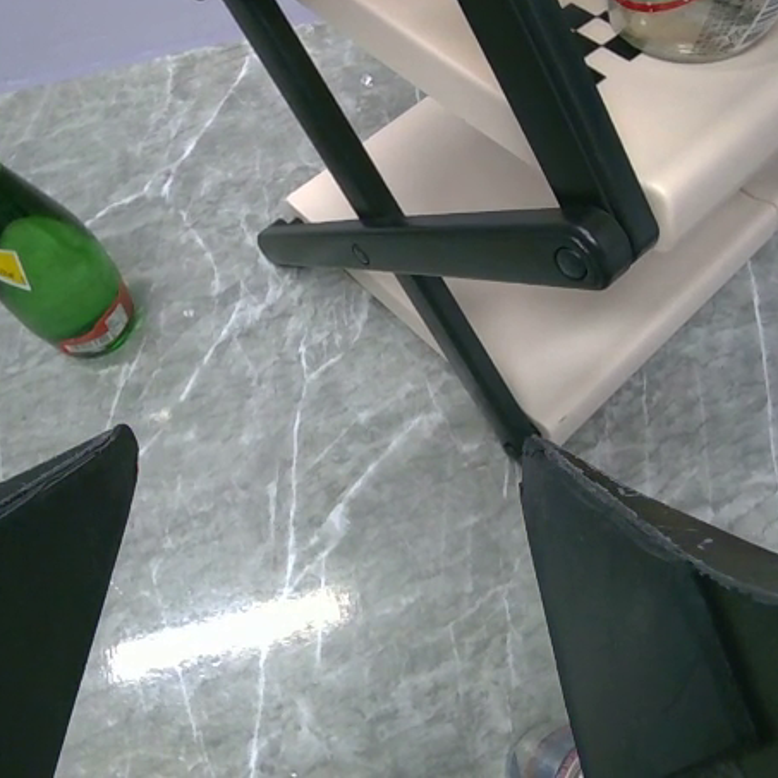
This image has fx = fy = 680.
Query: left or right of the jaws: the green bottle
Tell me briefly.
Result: To bring the tool in line with the green bottle, nudge it left.
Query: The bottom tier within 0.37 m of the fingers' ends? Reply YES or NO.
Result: YES.
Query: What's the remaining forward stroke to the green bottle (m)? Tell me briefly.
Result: The along-axis distance from the fingertips to the green bottle works out to 0.20 m.
